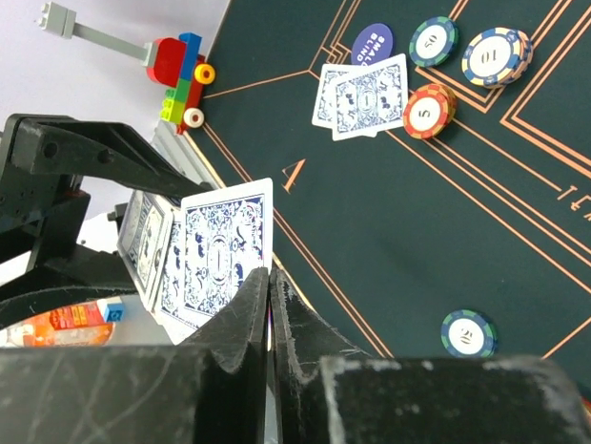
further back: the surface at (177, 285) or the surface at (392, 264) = surface at (392, 264)
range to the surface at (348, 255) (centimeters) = 41.4
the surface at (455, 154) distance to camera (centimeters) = 34.0
